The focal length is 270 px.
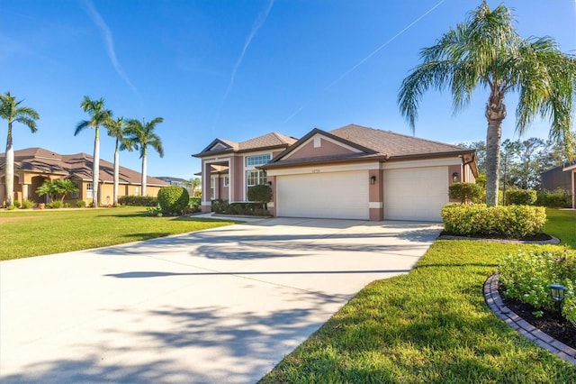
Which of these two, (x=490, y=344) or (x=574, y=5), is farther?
(x=574, y=5)

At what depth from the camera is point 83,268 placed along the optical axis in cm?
545

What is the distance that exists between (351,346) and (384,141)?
1430 cm

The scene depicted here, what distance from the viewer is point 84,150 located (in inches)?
1499

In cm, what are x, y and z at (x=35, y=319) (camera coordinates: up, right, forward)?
(-151, -299, 324)

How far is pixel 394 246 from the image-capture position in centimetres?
715

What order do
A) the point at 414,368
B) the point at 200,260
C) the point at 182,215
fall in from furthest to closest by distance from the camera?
the point at 182,215 > the point at 200,260 > the point at 414,368

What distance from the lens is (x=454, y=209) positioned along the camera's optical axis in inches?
328

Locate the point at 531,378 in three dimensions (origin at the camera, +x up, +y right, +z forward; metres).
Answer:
(-1.38, 1.81, 2.03)

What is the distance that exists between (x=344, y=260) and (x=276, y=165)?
35.5 ft

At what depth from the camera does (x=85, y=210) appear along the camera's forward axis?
2523 centimetres

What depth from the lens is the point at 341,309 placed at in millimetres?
3359

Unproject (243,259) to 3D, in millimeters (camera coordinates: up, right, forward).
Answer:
(-1502, -998, 6129)

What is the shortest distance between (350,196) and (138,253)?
10196 millimetres

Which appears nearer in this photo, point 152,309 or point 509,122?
point 152,309

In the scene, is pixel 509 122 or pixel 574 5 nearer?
pixel 574 5

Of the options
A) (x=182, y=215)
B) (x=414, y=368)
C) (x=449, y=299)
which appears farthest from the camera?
(x=182, y=215)

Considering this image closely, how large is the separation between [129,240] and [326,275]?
689cm

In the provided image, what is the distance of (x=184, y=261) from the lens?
234 inches

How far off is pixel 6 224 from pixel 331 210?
15.8m

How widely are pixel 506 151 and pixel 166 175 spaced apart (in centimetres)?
6896

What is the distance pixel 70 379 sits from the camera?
2.19 metres

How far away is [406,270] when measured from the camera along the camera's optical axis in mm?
4969
